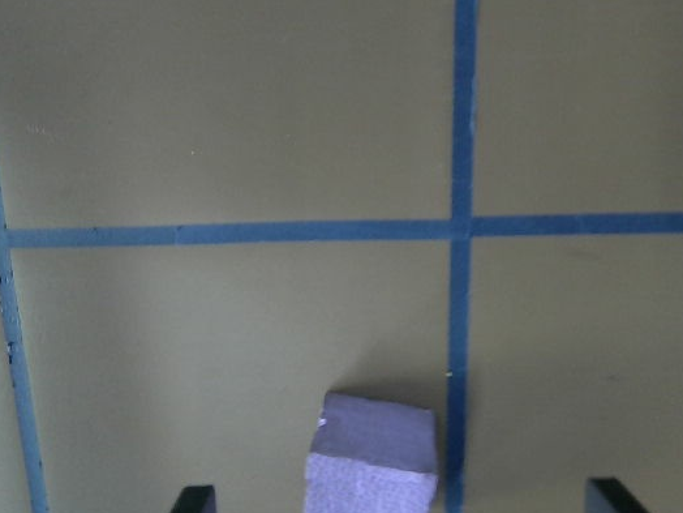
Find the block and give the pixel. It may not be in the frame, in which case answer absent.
(369, 499)
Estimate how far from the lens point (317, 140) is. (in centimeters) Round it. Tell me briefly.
Roughly 31 cm.
